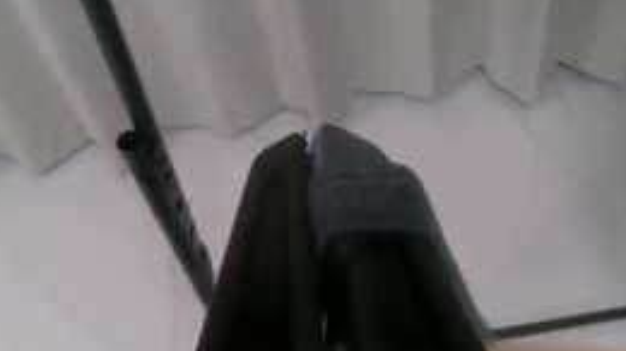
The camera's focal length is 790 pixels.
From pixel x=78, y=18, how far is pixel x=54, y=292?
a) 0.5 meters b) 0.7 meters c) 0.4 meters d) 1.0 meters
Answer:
a) 0.5 meters
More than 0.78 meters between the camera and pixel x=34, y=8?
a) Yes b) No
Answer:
a) Yes
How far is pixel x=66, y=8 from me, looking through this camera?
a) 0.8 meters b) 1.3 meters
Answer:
b) 1.3 meters
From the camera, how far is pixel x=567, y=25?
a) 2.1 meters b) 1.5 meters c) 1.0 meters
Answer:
b) 1.5 meters
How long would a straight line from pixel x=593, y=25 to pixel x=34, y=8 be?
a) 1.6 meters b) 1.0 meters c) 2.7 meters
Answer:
b) 1.0 meters
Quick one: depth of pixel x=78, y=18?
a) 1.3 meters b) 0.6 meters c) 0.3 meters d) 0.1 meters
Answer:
a) 1.3 meters
